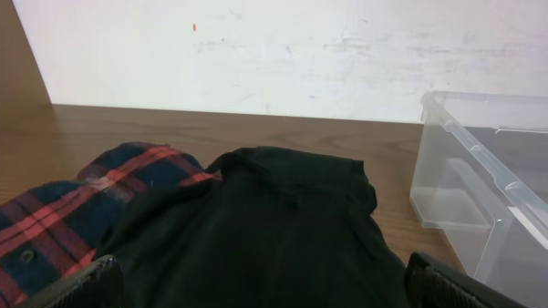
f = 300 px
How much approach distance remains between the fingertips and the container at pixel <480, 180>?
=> 13.7 cm
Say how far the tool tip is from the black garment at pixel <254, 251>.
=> 16.9 cm
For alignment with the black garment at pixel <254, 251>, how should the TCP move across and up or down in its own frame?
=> left 0.2 cm, down 11.0 cm
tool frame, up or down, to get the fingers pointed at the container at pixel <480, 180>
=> down
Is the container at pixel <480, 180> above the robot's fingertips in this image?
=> yes
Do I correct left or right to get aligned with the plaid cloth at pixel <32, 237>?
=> left
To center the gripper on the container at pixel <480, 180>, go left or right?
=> right
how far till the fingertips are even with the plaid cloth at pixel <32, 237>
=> 12.9 cm
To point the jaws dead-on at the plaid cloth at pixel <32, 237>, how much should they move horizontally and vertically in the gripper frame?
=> left 19.5 cm, down 9.6 cm
